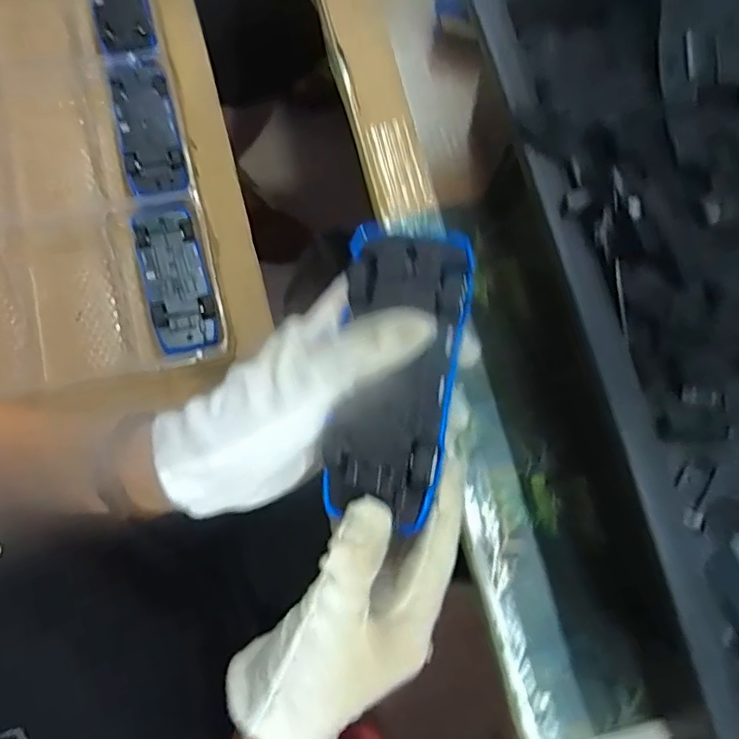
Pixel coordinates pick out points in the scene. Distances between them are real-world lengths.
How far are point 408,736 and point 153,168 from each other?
1.227 m

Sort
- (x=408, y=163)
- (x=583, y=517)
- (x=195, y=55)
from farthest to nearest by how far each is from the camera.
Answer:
(x=195, y=55) > (x=408, y=163) > (x=583, y=517)

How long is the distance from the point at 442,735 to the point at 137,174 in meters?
1.213

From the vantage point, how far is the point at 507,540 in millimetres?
333

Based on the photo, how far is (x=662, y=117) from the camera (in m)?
0.301

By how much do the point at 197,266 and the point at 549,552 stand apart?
0.356m

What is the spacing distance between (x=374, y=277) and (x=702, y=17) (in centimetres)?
23.8

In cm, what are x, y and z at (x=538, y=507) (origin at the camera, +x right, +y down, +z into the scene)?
(10.1, 8.3, 33.9)

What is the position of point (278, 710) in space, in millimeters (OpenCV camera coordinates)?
(-39, 145, 229)

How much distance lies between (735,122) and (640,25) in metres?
0.073

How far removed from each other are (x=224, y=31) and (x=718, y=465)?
69.6 cm

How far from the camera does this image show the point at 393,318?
23.1cm

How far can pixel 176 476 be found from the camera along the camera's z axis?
230 mm

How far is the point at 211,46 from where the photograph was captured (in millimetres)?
686

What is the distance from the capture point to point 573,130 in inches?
11.30

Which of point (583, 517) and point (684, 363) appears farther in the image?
point (583, 517)

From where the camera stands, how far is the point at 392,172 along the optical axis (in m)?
0.383

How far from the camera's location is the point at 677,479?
0.308 m

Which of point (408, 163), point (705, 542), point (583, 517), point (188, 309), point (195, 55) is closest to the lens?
point (705, 542)

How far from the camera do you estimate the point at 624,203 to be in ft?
0.976

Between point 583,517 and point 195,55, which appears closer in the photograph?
point 583,517

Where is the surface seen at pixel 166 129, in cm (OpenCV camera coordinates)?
(-18.9, -22.2, 50.7)
